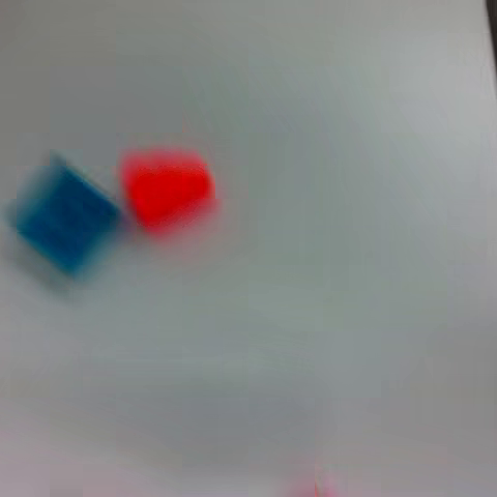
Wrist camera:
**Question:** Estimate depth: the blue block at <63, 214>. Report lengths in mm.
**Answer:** 253

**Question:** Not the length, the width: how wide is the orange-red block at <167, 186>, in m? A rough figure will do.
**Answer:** 0.04

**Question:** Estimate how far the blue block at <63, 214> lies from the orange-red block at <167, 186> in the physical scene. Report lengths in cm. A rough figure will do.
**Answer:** 4

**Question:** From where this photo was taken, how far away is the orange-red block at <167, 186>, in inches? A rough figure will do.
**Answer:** 10

